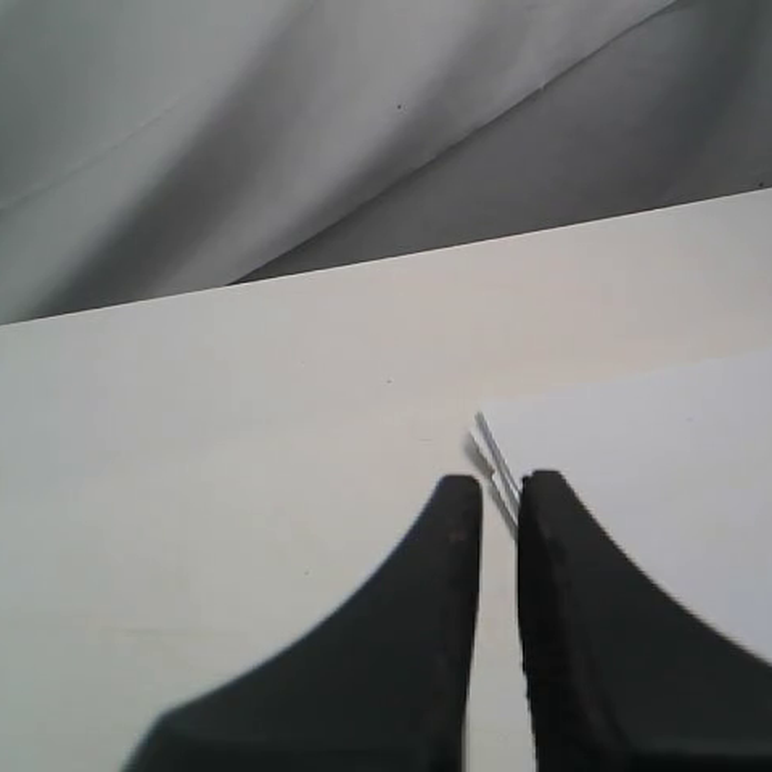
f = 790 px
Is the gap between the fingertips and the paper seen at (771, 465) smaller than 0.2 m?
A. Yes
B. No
B
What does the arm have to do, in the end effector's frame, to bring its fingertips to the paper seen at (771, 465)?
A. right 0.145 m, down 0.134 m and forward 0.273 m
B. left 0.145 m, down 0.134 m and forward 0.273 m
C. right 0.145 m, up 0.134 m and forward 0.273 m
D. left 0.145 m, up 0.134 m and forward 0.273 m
A
